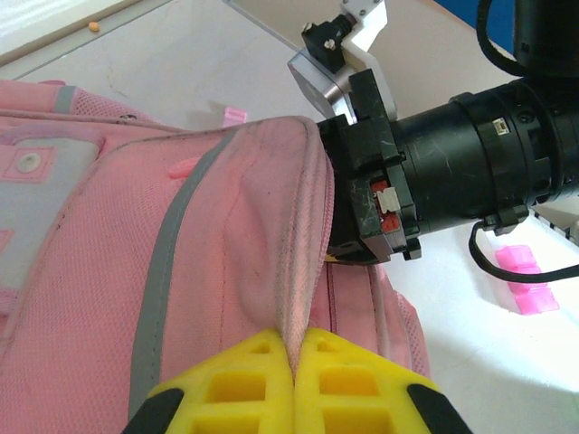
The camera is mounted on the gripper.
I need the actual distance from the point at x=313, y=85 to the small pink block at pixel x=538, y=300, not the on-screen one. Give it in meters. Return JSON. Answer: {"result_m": 0.411}
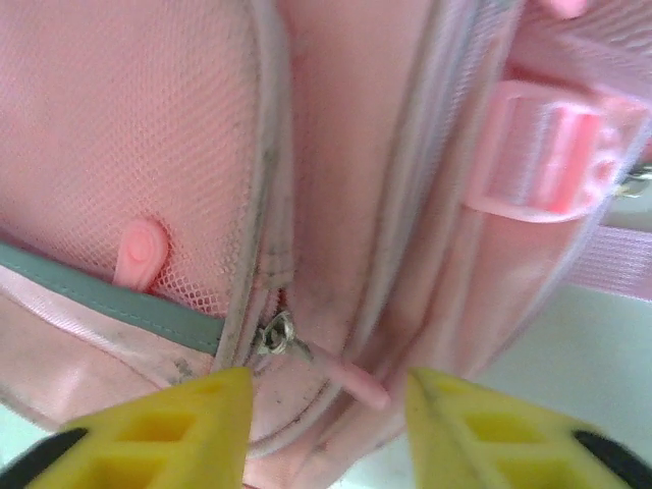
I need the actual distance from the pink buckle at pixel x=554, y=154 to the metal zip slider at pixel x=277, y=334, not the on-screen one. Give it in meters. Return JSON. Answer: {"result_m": 0.085}
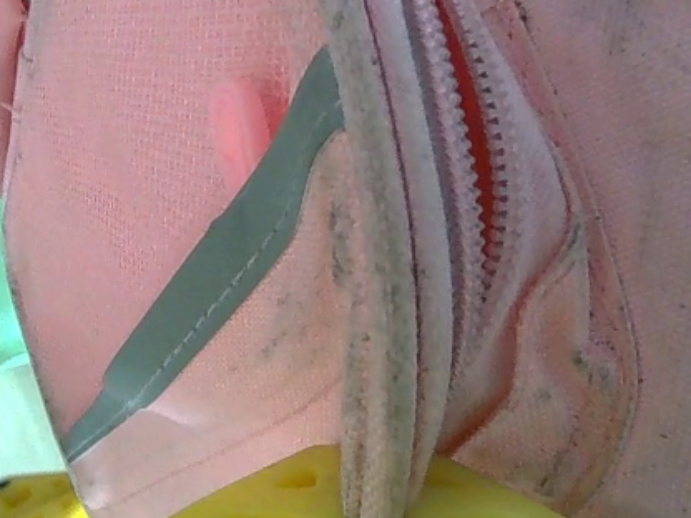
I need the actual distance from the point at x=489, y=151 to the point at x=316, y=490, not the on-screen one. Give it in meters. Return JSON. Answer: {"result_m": 0.044}
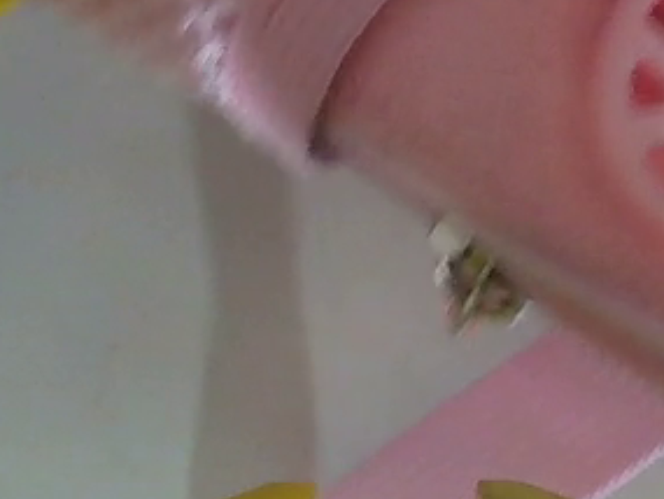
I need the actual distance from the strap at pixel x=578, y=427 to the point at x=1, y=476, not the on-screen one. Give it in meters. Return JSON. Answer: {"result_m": 0.114}
